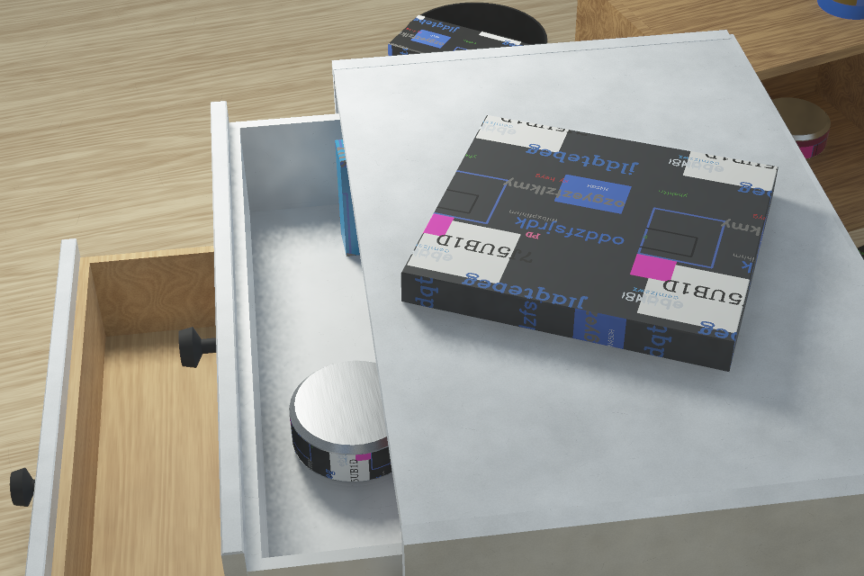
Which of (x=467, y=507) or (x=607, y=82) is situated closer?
(x=467, y=507)

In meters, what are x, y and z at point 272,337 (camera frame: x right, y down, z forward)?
(-0.115, 0.035, 1.008)

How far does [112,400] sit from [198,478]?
11.6 centimetres

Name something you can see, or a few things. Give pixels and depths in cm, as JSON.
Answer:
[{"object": "box", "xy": [597, 240], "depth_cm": 86.6}]

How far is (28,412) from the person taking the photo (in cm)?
130.6

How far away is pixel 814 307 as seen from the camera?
85.4cm

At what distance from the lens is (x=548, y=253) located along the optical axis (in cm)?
85.7

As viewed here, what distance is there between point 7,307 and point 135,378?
335 mm

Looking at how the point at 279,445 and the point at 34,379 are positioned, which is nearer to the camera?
the point at 279,445

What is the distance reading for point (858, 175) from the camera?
1557 millimetres

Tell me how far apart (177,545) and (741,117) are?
51.4cm

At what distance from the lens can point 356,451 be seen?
2.887 feet

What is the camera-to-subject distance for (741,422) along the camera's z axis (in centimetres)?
78.1

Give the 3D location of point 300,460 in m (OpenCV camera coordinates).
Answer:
(-0.087, 0.113, 0.918)

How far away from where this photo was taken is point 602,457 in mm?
762

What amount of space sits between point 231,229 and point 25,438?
44.5 cm

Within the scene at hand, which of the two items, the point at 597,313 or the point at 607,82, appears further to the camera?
the point at 607,82

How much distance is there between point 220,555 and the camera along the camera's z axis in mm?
1008
